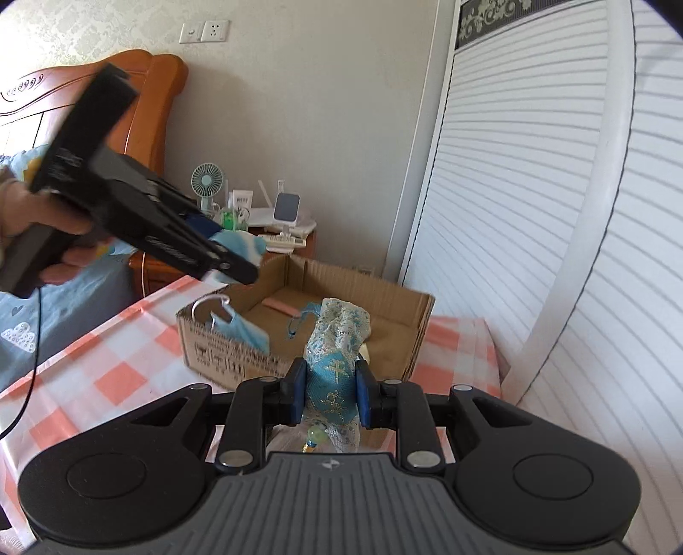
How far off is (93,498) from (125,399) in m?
0.336

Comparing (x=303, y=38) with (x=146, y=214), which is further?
(x=303, y=38)

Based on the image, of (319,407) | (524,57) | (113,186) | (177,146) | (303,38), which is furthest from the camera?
(177,146)

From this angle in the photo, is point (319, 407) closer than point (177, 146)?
Yes

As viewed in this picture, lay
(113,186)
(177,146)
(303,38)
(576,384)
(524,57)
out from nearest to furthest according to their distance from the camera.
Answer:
(113,186)
(576,384)
(524,57)
(303,38)
(177,146)

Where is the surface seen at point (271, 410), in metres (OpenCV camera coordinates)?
(-0.018, 0.035, 0.090)

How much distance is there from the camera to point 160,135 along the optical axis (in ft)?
2.552

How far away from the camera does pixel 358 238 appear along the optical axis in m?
1.131

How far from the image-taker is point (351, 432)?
4.88 inches

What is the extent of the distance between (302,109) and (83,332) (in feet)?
2.964

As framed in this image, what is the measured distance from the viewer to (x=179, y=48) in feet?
2.489

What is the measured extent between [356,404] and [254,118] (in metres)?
1.042

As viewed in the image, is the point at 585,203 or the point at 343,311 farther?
the point at 585,203

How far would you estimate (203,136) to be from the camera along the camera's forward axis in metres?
0.929

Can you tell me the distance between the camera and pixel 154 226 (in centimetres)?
15.9

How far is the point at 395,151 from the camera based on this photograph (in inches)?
38.48

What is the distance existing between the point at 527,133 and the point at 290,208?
61.5cm

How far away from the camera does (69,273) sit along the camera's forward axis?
0.171 meters

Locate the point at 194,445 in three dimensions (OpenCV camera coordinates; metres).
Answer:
(-0.033, 0.037, 0.066)

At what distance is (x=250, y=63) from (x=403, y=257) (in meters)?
0.875

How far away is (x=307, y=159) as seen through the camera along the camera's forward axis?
99.2cm

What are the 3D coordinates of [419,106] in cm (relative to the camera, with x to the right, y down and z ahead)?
(29.7, -62.1, 89.8)

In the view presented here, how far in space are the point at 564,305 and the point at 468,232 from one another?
0.397 m
